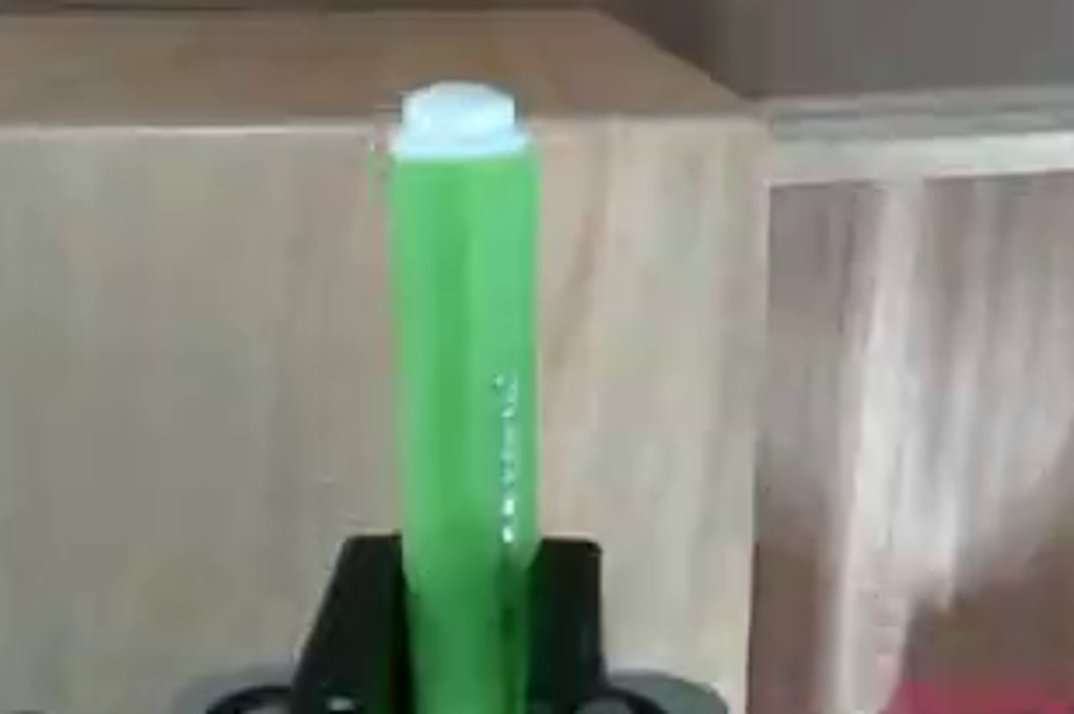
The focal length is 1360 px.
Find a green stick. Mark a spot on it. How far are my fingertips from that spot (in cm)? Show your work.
Where the fingertips would meet: at (476, 610), depth ≈ 15.6 cm
Green stick: at (467, 467), depth ≈ 14.6 cm
Ahead = object depth - fingertip depth = 14.6 - 15.6 = -1.0 cm
Right of the fingertips ≈ 0.0 cm
Down from the fingertips ≈ -1.9 cm
Total distance = sqrt(ahead^2 + right^2 + down^2) = sqrt((-1.0)^2 + 0.0^2 + (-1.9)^2) = 2.1 cm
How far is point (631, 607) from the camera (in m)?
0.27
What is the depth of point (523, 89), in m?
0.28
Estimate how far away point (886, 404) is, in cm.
37.2
